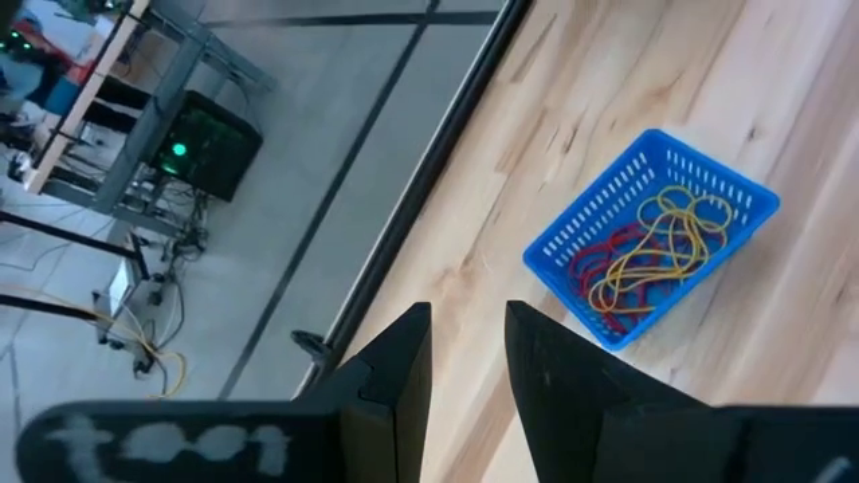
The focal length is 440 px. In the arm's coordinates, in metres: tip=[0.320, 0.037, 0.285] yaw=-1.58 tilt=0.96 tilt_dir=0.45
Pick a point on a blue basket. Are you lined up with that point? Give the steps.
Blue basket: pixel (658, 163)
Where the gripper would land, going straight down: (651, 418)
Error right in the image ≈ 0.053 m
Error up in the image ≈ 0.200 m
Image right, in the arm's axes = (cos(yaw), sin(yaw)) = (cos(-1.58), sin(-1.58)) = (-0.009, -1.000)
Image up, in the arm's axes = (-sin(yaw), cos(yaw)) = (1.000, -0.009)
Move = error right × image right + error up × image up = 0.053 × (-0.009, -1.000) + 0.200 × (1.000, -0.009) = (0.200, -0.055) m
New position = tip + move = (0.320, 0.037) + (0.200, -0.055) = (0.520, -0.018) m
Length of the move = √(0.200² + (-0.055)²) = 0.207 m
Lined up (within 0.02 m)? 0.207 ≥ 0.02, so no
